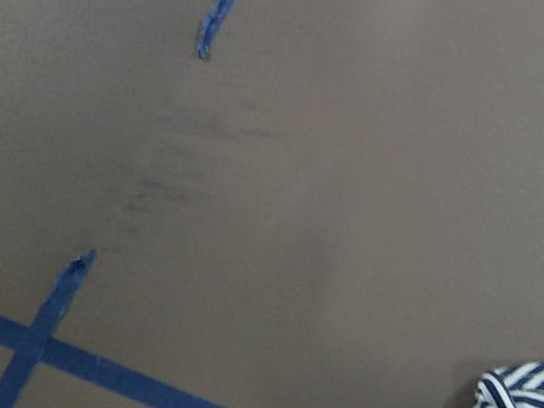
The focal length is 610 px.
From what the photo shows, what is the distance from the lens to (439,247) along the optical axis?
10.39 inches

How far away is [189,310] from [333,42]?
14.6 centimetres

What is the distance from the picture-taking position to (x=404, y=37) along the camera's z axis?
304mm

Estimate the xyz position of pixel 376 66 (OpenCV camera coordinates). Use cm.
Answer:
(5.1, -6.7, 29.7)

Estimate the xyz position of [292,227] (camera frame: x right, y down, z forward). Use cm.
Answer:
(0.9, 1.0, 26.6)

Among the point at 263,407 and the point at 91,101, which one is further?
the point at 91,101

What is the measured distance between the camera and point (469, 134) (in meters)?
0.28

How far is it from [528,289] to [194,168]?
0.510 ft

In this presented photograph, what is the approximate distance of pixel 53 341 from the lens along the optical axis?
24.7cm

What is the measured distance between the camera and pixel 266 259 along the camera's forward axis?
261mm

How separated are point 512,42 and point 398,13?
0.06m

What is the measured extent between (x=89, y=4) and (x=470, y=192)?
20.2 centimetres

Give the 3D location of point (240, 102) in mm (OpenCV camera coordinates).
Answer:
(-14, -47, 288)

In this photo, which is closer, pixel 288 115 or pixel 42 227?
pixel 42 227

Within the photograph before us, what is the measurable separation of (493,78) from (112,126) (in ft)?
0.60

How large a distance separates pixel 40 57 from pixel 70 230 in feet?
0.28

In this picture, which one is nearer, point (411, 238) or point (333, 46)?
point (411, 238)

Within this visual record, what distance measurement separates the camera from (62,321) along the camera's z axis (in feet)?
0.82

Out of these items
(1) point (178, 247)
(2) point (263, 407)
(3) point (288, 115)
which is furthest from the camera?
(3) point (288, 115)

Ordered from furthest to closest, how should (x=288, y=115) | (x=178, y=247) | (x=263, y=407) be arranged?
(x=288, y=115) > (x=178, y=247) > (x=263, y=407)

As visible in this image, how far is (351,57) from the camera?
29.9 cm

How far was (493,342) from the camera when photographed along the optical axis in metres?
0.25

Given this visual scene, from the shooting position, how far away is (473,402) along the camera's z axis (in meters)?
0.24
